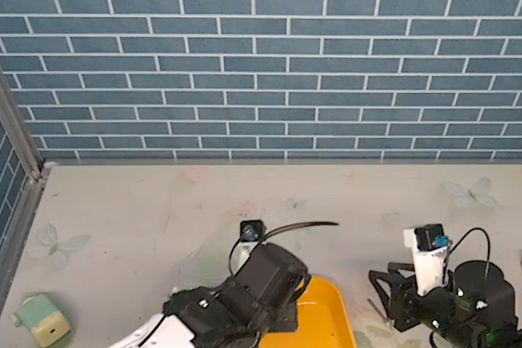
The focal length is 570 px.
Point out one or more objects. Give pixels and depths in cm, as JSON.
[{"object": "small green white box", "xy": [39, 313], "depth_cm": 91.9}]
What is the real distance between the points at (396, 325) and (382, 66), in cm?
53.7
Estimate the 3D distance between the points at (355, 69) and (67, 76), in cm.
56.0
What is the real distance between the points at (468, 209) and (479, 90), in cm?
24.0
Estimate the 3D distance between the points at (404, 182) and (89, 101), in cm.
67.3
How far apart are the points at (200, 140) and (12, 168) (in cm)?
39.9
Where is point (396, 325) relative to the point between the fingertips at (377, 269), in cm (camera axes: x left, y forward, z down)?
-1.2, -8.6, 6.7
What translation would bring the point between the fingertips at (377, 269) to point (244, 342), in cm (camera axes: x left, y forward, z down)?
18.2, -26.2, 5.1
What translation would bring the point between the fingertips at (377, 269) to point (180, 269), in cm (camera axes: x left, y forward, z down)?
33.3, 20.1, 2.0
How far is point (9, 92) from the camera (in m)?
1.112
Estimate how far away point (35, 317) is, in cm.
91.4
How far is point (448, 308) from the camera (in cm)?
73.3
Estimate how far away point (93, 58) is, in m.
1.067
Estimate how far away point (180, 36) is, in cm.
103.4
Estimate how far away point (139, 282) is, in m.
1.049
